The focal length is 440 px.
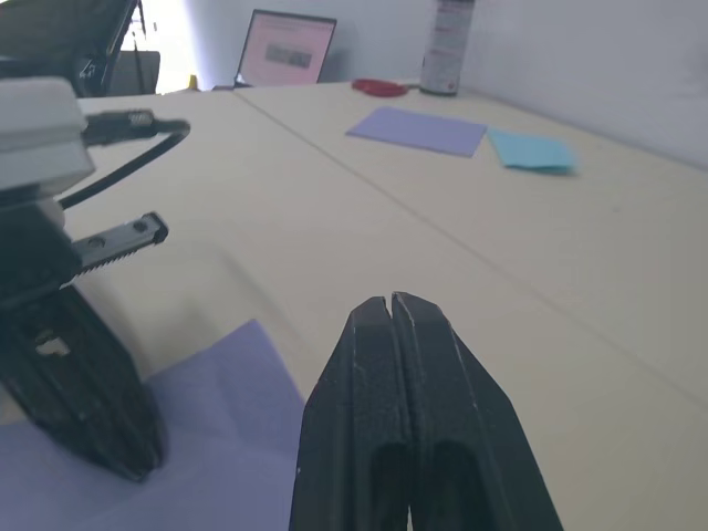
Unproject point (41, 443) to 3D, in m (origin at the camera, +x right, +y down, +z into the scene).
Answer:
(-0.103, 0.060, 0.142)

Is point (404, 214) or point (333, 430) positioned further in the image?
point (404, 214)

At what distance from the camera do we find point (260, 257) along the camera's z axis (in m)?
0.27

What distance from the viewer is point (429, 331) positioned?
75 mm

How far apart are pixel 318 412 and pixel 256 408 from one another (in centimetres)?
11.2

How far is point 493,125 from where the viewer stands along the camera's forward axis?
0.59 meters

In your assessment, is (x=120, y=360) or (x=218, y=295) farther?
(x=218, y=295)

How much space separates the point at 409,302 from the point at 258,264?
19.2cm

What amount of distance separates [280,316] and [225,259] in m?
0.06

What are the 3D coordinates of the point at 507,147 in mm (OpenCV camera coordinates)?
(183, -137, 514)

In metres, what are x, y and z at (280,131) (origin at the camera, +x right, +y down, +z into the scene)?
(-0.083, -0.149, 0.489)

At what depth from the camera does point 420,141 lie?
1.650 feet

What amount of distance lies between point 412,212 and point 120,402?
25.4 centimetres

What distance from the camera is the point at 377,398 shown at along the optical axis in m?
0.06

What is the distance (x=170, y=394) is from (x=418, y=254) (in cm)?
18.0

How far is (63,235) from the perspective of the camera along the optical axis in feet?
0.50

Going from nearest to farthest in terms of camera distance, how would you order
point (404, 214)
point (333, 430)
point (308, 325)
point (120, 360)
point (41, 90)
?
point (333, 430) → point (41, 90) → point (120, 360) → point (308, 325) → point (404, 214)

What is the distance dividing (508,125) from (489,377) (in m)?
0.60

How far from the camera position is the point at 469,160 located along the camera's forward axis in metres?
0.47

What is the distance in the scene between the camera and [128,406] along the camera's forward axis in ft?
0.47

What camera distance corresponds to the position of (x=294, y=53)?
41.05 inches

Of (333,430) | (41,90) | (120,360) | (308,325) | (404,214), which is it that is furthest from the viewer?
(404,214)

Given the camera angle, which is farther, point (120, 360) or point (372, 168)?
point (372, 168)
